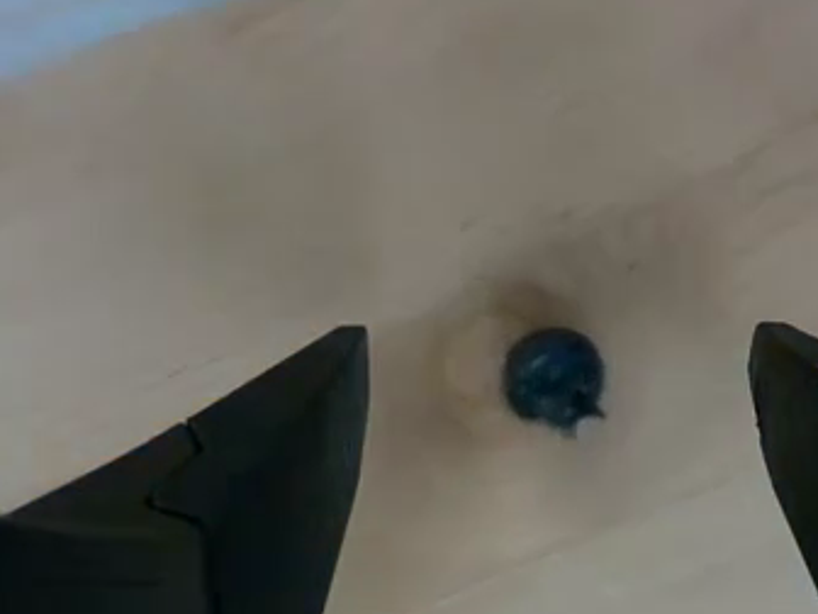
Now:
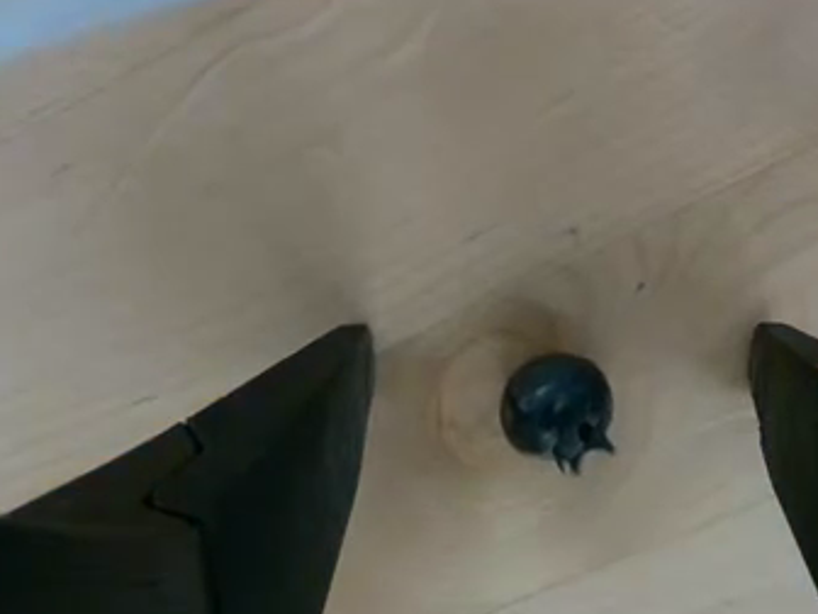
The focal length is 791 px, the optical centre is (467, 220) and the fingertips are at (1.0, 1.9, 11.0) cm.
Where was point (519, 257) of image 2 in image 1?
[516, 240]
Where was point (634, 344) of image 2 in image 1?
[625, 319]
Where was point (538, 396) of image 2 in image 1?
[534, 367]
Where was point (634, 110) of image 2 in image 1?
[622, 102]
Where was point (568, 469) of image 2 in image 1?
[563, 434]
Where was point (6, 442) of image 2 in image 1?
[51, 413]
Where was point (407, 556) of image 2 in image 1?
[420, 520]
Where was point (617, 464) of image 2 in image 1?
[608, 430]
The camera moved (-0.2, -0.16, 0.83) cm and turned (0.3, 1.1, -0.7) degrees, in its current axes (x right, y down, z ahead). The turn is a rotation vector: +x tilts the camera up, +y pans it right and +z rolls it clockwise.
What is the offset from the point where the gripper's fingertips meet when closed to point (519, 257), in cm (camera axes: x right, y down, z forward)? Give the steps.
Match in image 1: (516, 240)
Lens distortion: small
Without the rotation = (516, 240) rotated by (-0.3, -1.1, 0.7) degrees = (501, 245)
Shift in x = 501 − 519 = -18 px
Pixels from centre = 501 − 467 = 34 px
Depth = (focal length × move right − pixels from centre × move ahead) ÷ shift = (791 × (-0.2) − 34 × 0.83) ÷ (-18) = (-158.2 − 28.22) ÷ (-18) = -186.42 ÷ (-18) = 10.4 cm
Right of the camera = (x − centre x) × depth ÷ focal length = (519 − 467) × 10.4 ÷ 791 = 0.7 cm
Down from the camera = (y − centre y) × depth ÷ focal length = (257 − 220) × 10.4 ÷ 791 = 0.5 cm
From the fingertips = (right, down, depth) − fingertips = (0.7, 0.5, 10.4) − (1.0, 1.9, 11.0) = (-0.3, -1.4, -0.6) cm
Between the fingers? maybe
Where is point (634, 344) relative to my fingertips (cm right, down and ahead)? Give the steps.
Match in image 1: (625, 319)
Lens distortion: small
Without the rotation = (625, 319) rotated by (-0.3, -1.1, 0.7) degrees = (608, 325)
Shift in x = 608 − 634 = -26 px
Pixels from centre = 608 − 467 = 141 px
Depth = (focal length × move right − pixels from centre × move ahead) ÷ shift = (791 × (-0.2) − 141 × 0.83) ÷ (-26) = (-158.2 − 117.03) ÷ (-26) = -275.23 ÷ (-26) = 10.6 cm
Right of the camera = (x − centre x) × depth ÷ focal length = (634 − 467) × 10.6 ÷ 791 = 2.2 cm
Down from the camera = (y − centre y) × depth ÷ focal length = (344 − 220) × 10.6 ÷ 791 = 1.7 cm
From the fingertips = (right, down, depth) − fingertips = (2.2, 1.7, 10.6) − (1.0, 1.9, 11.0) = (1.2, -0.2, -0.4) cm
Between the fingers? yes
